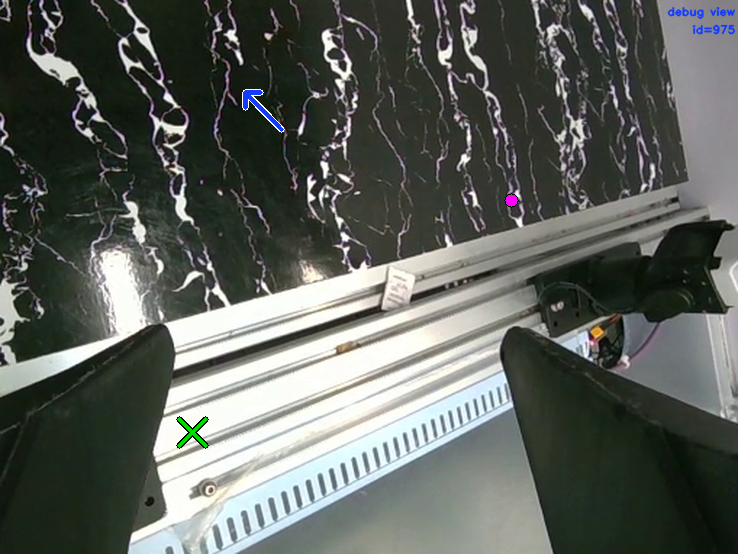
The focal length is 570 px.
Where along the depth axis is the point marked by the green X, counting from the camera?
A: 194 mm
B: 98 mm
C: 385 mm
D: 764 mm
C
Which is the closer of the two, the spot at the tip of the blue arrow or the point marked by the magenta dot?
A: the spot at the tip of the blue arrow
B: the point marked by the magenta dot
A
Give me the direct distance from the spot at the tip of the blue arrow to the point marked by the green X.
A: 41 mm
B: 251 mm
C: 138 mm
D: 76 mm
B
